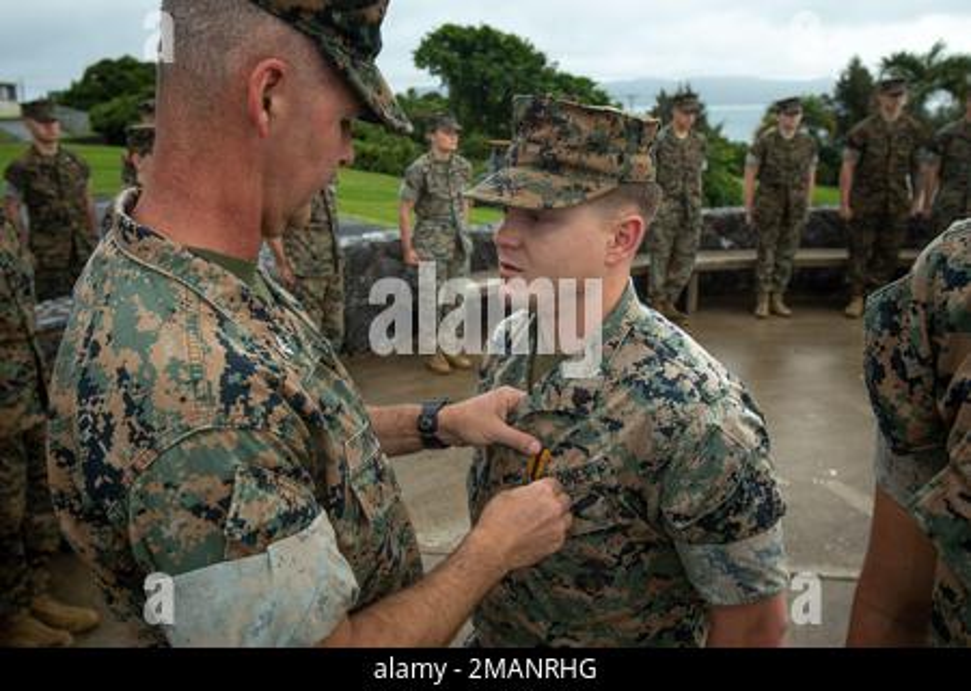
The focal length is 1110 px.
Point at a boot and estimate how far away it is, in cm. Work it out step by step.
Pixel: (63, 614)
Edges: (31, 605), (100, 622)
Size in pixels = √((100 - 31)² + (622 - 605)²) = 71 px
Actual size ≈ 28.7 cm
Distance from the camera = focal length × actual size / size in pixels = 1110 × 28.7 / 71 = 448.7 cm
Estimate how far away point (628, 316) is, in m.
3.222
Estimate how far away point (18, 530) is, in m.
4.362
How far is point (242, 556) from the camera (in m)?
2.540
